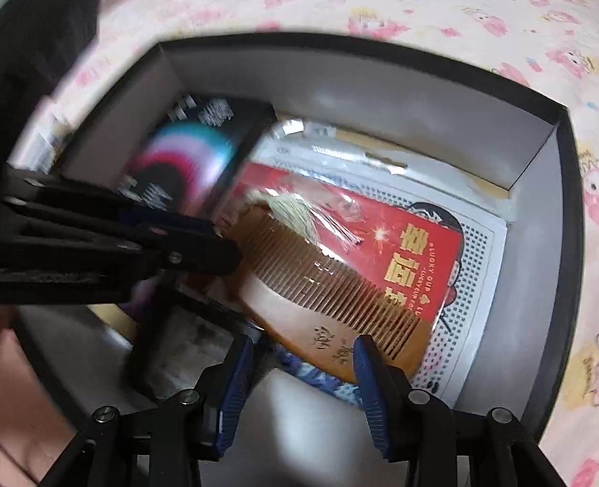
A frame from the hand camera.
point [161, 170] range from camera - 20.4 cm
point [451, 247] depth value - 14.4 cm
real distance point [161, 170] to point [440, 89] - 20.1 cm
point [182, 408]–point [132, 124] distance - 23.5 cm
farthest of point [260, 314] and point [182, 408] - point [260, 314]
